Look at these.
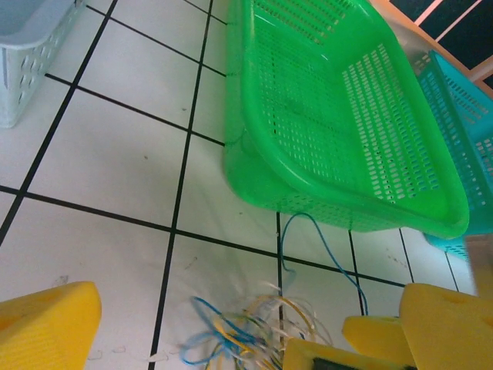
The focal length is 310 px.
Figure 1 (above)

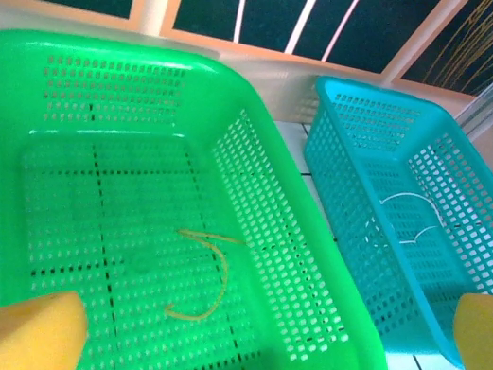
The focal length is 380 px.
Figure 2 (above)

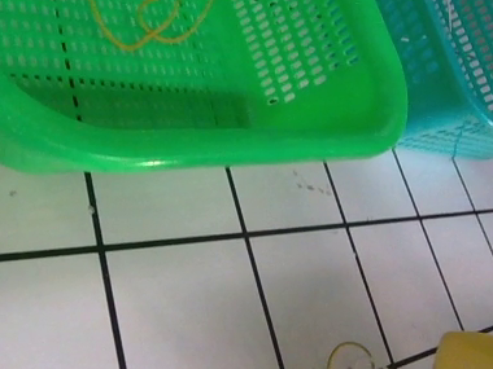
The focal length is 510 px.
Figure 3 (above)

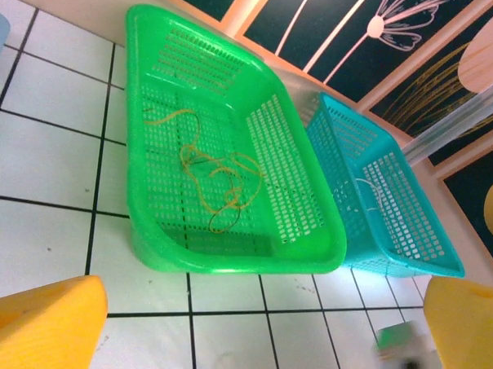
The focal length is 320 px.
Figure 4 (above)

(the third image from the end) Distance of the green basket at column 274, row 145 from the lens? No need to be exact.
I'd say 14 in.

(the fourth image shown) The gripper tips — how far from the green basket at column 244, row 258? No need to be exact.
The gap is 7 in.

